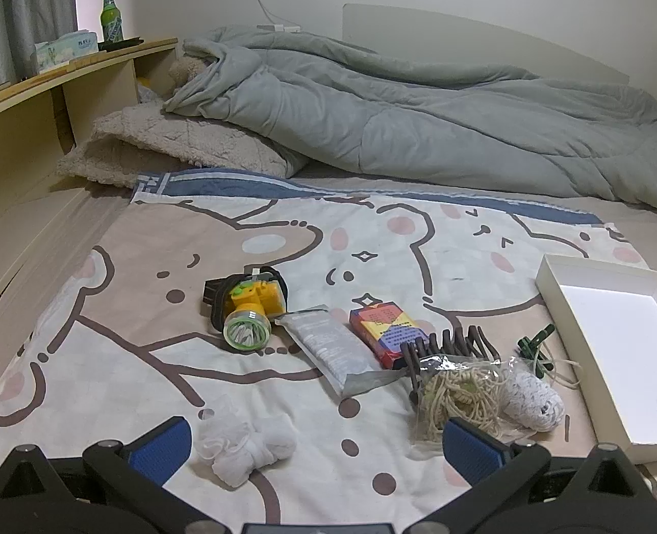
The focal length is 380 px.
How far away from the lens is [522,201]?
0.743m

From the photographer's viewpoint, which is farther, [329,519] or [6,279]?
[6,279]

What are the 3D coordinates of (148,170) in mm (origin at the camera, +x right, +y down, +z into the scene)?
(-357, -207, 696)

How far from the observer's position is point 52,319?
374mm

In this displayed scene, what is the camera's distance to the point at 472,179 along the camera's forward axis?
0.802 metres

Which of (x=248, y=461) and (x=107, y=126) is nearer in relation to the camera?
(x=248, y=461)

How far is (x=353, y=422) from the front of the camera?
0.329 m

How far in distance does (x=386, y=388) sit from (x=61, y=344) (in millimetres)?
366

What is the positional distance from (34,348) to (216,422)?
23.9cm

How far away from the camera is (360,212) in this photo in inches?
24.83

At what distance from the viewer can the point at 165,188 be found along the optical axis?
671 mm

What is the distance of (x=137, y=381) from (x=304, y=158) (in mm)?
631

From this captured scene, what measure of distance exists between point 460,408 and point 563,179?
2.562ft

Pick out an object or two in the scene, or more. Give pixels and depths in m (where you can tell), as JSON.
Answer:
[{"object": "yellow headlamp", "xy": [249, 312], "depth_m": 0.393}, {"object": "white yarn ball", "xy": [532, 398], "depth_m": 0.311}, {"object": "cartoon sheet", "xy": [114, 366], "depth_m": 0.349}, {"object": "bagged cord", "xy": [457, 400]}, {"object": "dark clip", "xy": [450, 348]}]

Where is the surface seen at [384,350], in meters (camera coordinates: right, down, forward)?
(0.058, 0.084, 0.382)

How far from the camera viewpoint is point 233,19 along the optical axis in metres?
1.078

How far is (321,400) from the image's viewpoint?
1.144 feet

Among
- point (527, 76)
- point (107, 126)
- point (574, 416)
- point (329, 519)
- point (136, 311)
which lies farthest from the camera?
point (527, 76)
